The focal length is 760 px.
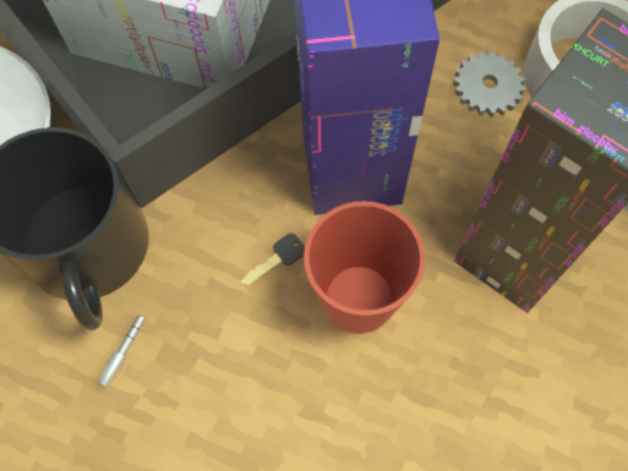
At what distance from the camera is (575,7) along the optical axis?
1.935 ft

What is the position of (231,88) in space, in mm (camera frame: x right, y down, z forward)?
(-56, -101, 530)

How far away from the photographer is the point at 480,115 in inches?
23.73

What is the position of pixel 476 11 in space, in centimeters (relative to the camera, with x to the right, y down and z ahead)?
(13.9, -19.0, 64.1)

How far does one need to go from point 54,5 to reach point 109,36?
0.04 m

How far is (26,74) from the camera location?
1.918ft

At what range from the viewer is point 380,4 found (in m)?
0.39

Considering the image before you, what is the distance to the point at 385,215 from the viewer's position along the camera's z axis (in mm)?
483

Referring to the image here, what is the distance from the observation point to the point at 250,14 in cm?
59.6

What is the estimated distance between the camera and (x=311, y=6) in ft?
1.28

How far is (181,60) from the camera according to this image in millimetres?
582

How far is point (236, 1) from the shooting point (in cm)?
55.4

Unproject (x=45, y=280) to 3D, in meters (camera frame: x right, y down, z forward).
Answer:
(-0.176, 0.030, 0.511)
